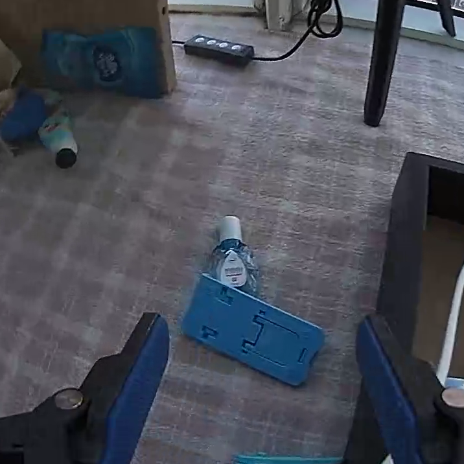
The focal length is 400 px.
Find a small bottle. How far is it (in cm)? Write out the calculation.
Position in the image: (232, 266)
Endpoints: (210, 254), (252, 255)
Apparent size = √((252 − 210)² + (255 − 254)²) = 42 px
Physical size ≈ 2.5 cm
Depth = focal length × physical size ÷ apparent size = 400 × 2.5 ÷ 42 = 23.8 cm
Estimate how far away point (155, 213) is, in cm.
26.8
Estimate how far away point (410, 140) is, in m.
0.291
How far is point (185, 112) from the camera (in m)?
0.317
